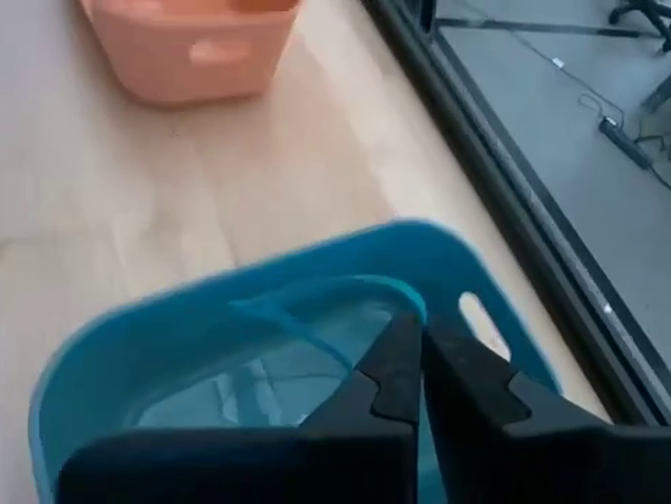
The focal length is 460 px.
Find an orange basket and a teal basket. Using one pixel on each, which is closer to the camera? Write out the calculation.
Orange basket: pixel (193, 49), depth ≈ 21.9 cm
Teal basket: pixel (232, 350), depth ≈ 18.4 cm
Depths: 18.4 < 21.9
Closer to the camera: teal basket
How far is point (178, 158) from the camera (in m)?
0.23
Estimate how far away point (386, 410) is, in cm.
6.2
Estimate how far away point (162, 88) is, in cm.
23.5
